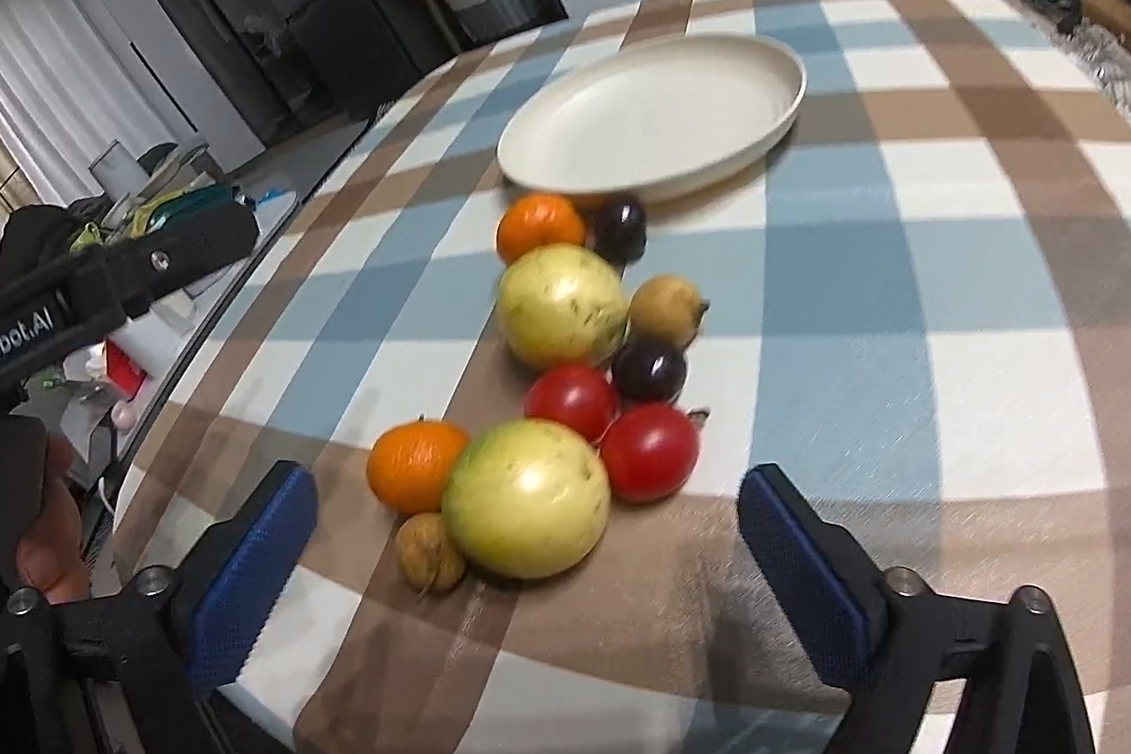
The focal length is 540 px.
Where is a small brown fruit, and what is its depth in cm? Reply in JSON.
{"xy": [431, 560], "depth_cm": 16.3}
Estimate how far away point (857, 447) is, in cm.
14.5
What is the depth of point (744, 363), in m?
0.19
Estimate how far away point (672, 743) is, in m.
0.11
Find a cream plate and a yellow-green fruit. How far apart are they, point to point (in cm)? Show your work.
Cream plate: pixel (664, 119), depth ≈ 31.8 cm
Yellow-green fruit: pixel (562, 307), depth ≈ 18.7 cm
Gap in the image plane ≈ 14.6 cm
Depth gap = 31.8 − 18.7 = 13.1 cm
Straight-line distance = √(gap in the image plane² + depth gap²) = √(14.6² + 13.1²) = 19.6 cm
